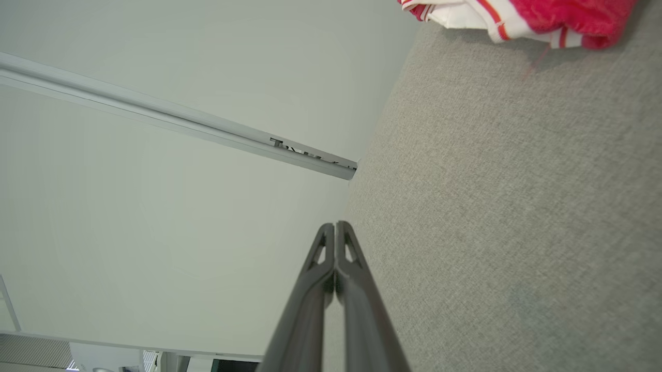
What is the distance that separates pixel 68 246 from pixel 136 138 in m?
0.485

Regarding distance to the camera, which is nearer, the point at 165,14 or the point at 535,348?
the point at 535,348

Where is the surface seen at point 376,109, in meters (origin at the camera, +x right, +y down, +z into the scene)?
(0.128, -0.266, 0.707)

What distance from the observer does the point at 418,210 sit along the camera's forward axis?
26.1 cm

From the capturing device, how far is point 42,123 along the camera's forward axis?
2.141 feet

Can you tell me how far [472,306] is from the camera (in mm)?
169

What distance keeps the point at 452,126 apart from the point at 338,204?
0.600 m

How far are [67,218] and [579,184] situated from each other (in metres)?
1.149

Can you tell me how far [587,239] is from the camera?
4.73 inches

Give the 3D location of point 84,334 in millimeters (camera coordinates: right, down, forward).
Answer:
(-1002, 526, 1006)

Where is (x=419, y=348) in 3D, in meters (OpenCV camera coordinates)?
(0.072, 0.114, 0.203)

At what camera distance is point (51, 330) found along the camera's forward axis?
3.208 ft

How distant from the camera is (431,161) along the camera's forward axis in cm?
26.6

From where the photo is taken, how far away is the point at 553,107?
0.508 ft

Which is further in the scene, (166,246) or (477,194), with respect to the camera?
(166,246)

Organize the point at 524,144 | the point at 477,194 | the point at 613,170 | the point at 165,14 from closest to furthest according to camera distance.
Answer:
the point at 613,170
the point at 524,144
the point at 477,194
the point at 165,14

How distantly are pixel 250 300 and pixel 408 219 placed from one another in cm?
91.7

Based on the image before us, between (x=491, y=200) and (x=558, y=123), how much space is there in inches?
2.35

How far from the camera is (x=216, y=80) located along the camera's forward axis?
2.119ft

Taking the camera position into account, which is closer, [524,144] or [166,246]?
[524,144]

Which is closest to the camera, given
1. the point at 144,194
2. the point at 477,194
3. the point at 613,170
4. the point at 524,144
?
the point at 613,170

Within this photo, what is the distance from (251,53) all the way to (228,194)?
1.314 feet

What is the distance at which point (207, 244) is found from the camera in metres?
0.877
